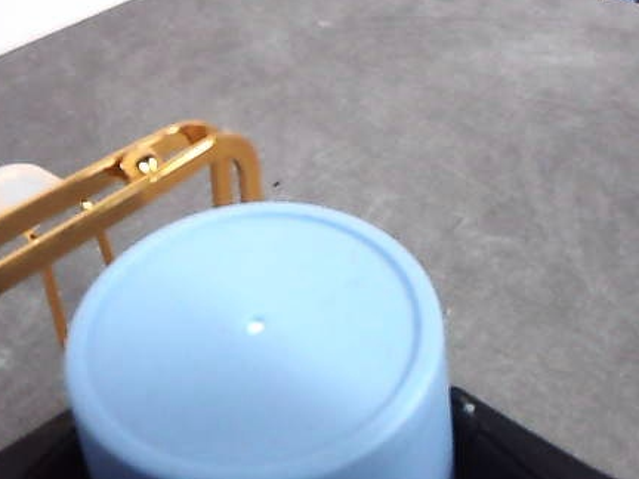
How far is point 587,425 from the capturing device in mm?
294

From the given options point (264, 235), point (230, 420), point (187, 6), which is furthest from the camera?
point (187, 6)

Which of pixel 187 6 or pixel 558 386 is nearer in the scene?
pixel 558 386

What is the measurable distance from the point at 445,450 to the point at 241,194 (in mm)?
138

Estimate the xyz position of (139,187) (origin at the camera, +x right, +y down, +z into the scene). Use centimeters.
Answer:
(-4.3, -1.2, 15.8)

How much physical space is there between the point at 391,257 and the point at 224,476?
4.1 cm

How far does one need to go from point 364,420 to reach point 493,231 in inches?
12.48

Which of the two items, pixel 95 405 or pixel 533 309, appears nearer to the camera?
pixel 95 405

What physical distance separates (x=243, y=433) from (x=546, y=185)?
36.8cm

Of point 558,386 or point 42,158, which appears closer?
point 558,386

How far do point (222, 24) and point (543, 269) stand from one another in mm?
348

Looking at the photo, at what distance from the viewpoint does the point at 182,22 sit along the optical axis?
574 millimetres

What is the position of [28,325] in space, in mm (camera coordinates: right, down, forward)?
(-146, 43, 328)

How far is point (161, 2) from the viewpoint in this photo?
1.979 ft

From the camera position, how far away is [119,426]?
8.2 cm

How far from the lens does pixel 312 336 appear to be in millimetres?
92

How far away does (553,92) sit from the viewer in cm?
49.3

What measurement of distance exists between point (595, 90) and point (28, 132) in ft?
1.294

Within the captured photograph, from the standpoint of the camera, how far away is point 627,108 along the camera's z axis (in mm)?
477

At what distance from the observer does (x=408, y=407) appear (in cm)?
8.4

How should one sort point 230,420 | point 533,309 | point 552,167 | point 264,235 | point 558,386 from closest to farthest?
point 230,420 < point 264,235 < point 558,386 < point 533,309 < point 552,167

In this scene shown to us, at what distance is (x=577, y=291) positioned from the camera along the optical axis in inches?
13.83

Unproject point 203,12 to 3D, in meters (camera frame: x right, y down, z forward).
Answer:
(-0.101, -0.196, 0.588)
